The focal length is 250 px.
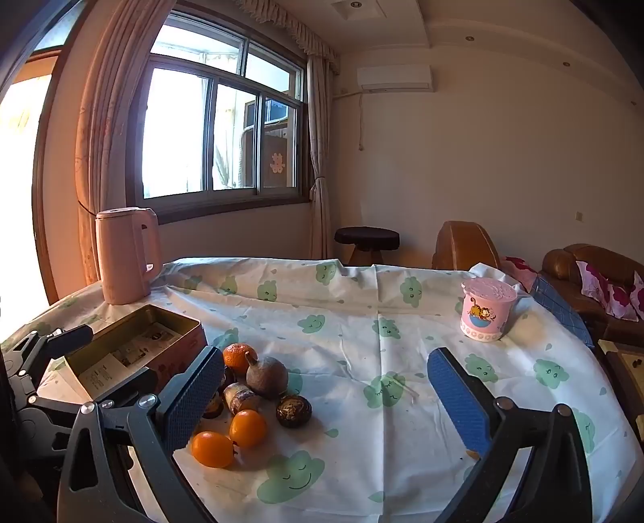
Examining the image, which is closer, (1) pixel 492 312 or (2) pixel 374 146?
(1) pixel 492 312

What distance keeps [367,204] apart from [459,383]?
8.589 feet

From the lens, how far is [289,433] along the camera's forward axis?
0.682 feet

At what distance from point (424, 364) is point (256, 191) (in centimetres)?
191.9

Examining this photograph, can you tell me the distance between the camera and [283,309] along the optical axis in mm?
455

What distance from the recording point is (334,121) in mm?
2374

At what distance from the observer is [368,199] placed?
98.92 inches

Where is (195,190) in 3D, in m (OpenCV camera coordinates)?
(-0.848, -0.572, 1.391)

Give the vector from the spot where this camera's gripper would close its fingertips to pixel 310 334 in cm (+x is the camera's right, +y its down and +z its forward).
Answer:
(-2.3, 5.3, 24.7)

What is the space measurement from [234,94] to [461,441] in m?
2.173

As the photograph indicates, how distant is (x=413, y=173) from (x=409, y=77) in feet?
3.472

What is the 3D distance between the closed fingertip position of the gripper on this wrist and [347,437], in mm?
141

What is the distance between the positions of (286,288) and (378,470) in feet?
1.246

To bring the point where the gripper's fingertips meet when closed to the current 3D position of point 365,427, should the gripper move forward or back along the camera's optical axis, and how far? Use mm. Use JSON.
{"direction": "forward", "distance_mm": 84}

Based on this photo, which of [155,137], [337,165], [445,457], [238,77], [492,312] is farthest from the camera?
[337,165]

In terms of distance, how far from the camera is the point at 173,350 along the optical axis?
25.6 cm

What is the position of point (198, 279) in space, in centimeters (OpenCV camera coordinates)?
(-29.0, 0.4, 51.8)

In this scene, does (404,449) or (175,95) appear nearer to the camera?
(404,449)

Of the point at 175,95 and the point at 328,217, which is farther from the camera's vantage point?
the point at 328,217

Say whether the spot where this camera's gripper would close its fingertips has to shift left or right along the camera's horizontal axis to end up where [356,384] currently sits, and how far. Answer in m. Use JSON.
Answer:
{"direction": "right", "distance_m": 0.036}

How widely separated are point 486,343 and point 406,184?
7.472ft

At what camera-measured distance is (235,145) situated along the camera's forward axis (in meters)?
1.617

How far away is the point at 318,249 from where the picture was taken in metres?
2.511

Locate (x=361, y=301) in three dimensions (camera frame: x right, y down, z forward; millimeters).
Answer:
(69, 45, 459)

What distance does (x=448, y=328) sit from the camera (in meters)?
0.391

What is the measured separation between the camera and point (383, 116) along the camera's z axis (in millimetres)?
2138

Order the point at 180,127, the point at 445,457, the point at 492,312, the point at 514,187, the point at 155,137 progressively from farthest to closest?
1. the point at 514,187
2. the point at 180,127
3. the point at 155,137
4. the point at 492,312
5. the point at 445,457
